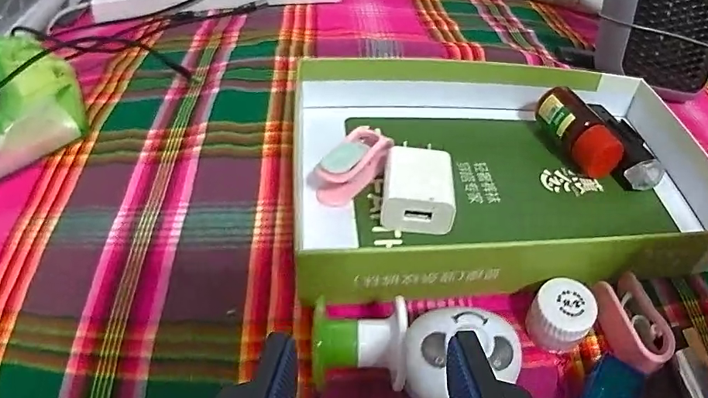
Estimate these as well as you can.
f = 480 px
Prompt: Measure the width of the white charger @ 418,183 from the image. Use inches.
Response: Around 1.2 inches, I'd say.

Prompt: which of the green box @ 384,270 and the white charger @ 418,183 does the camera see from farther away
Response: the white charger

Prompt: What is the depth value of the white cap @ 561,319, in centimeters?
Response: The white cap @ 561,319 sits about 17.1 centimeters away.

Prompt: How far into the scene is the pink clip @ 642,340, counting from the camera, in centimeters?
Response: 17.5 centimeters.

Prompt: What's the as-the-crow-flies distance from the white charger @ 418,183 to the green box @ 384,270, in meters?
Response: My estimate is 0.055 meters.

